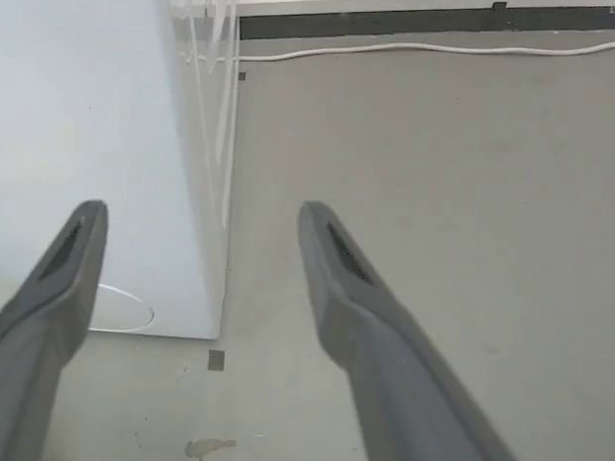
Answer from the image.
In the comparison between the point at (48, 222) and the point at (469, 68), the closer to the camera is the point at (48, 222).
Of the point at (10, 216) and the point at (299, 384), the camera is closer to the point at (10, 216).
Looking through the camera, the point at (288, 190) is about 0.622 metres away.
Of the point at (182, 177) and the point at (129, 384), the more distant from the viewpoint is the point at (129, 384).
